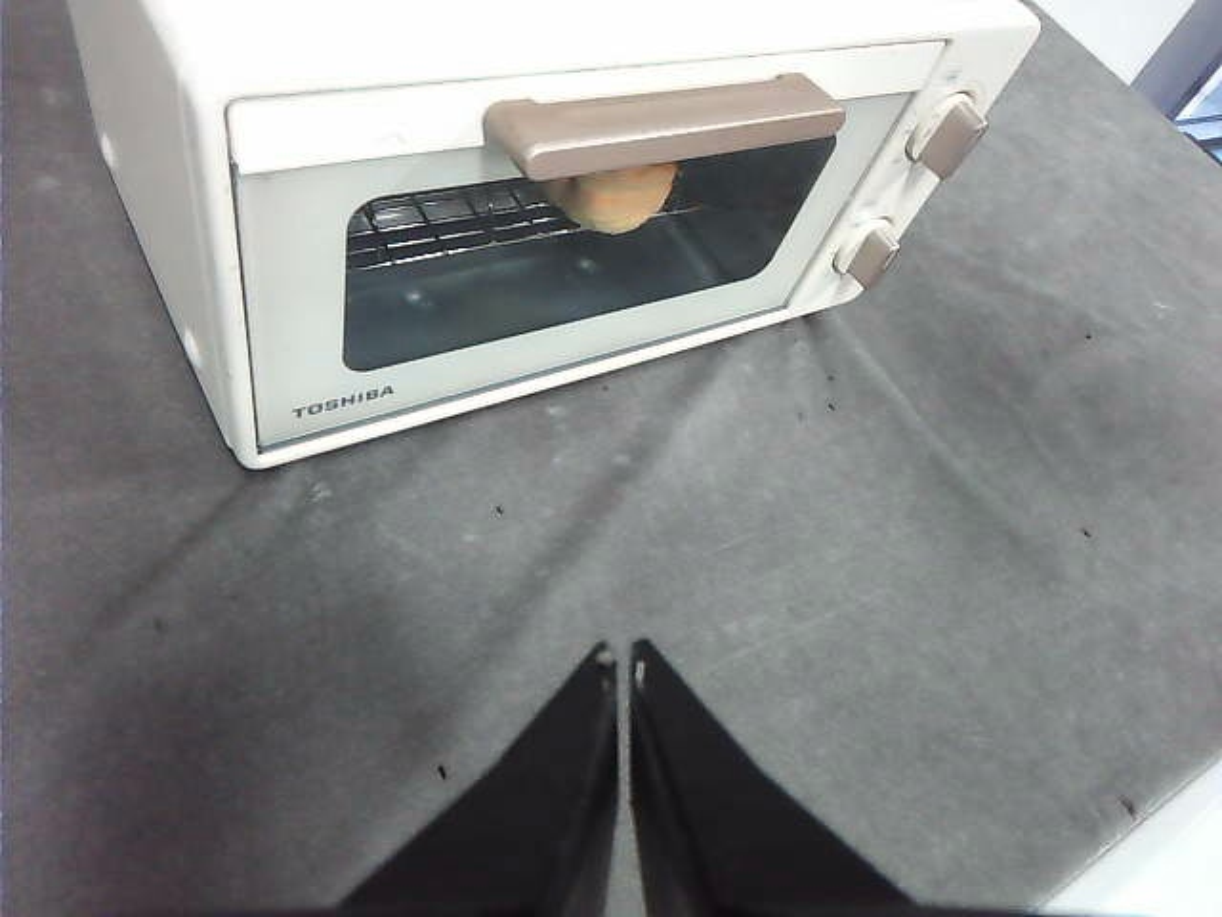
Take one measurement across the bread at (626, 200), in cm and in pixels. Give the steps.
True size ≈ 4.6 cm
Endpoints: (564, 210), (670, 194)
Apparent size = √((670 - 564)² + (210 - 194)²) = 107 px
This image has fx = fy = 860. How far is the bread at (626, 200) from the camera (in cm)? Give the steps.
Depth = focal length · true size / apparent size = 860 · 4.6 / 107 = 37.0 cm
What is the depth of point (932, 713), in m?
0.411
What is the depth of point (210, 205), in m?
0.247
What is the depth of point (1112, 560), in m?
0.504
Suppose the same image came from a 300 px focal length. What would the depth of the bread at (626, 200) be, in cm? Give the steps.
Depth = focal length · true size / apparent size = 300 · 4.6 / 107 = 12.9 cm
